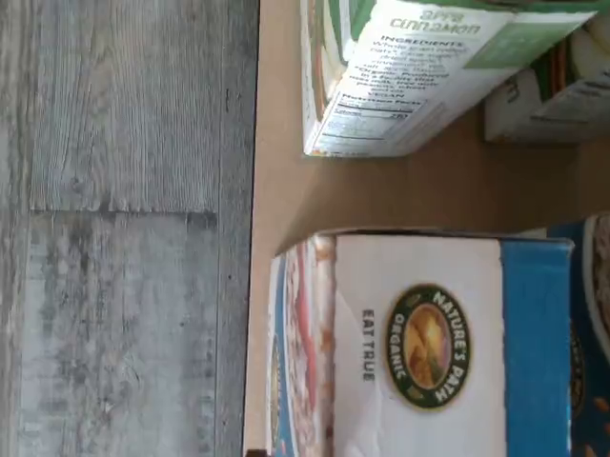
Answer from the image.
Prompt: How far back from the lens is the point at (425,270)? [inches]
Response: around 6 in

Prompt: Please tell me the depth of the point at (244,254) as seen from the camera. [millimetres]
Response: around 419 mm

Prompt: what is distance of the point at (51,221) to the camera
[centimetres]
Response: around 41 cm

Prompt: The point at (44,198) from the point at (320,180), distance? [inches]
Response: around 8 in

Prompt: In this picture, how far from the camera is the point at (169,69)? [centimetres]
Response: around 43 cm

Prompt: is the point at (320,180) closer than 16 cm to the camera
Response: nope

